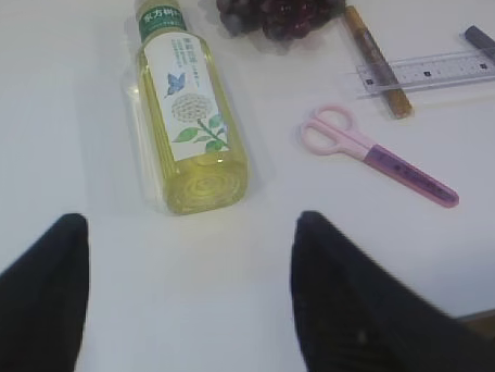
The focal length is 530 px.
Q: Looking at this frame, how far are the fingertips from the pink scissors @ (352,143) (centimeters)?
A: 32.7 cm
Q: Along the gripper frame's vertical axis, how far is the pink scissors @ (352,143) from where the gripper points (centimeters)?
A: down by 10.3 cm
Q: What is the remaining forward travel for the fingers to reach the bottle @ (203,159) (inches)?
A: 8.2 in
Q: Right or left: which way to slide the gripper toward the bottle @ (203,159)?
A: right
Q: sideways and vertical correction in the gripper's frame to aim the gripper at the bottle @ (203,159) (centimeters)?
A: right by 1.1 cm, down by 8.0 cm
